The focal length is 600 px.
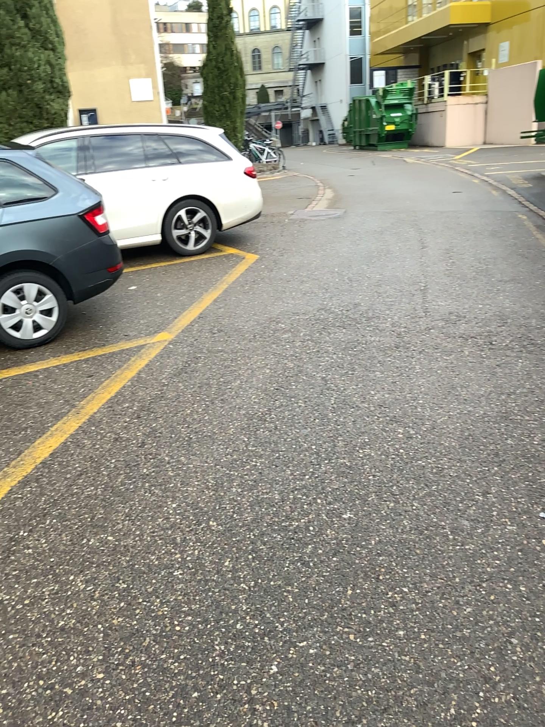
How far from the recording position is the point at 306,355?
4.18 metres

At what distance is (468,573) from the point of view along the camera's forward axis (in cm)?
216

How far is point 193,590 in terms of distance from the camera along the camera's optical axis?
7.05 feet

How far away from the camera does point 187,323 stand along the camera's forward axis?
4.93m

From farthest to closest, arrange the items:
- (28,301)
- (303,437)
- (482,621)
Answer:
1. (28,301)
2. (303,437)
3. (482,621)

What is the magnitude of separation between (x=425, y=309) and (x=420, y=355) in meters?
0.88

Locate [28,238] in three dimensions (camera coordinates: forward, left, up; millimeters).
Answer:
(4469, 1798, 865)

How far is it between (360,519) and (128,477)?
1.12m

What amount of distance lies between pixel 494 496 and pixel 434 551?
0.47 metres

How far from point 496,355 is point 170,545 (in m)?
2.59

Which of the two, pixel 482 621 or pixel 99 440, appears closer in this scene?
pixel 482 621

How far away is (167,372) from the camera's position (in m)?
4.02

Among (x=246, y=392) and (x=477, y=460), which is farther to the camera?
(x=246, y=392)

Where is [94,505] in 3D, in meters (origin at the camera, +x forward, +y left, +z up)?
(2.65, 0.78, -0.66)

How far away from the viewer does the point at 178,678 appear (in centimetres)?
181

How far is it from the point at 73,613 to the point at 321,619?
2.77 ft

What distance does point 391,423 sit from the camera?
3.23 m

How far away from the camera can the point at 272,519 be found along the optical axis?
8.25 ft

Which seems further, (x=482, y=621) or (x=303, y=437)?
(x=303, y=437)

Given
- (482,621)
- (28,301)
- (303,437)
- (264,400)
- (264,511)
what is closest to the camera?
(482,621)

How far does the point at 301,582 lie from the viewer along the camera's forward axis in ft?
7.08

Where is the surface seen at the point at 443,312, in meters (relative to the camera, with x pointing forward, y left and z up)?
(4.74, -1.35, 0.34)

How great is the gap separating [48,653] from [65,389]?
216 cm
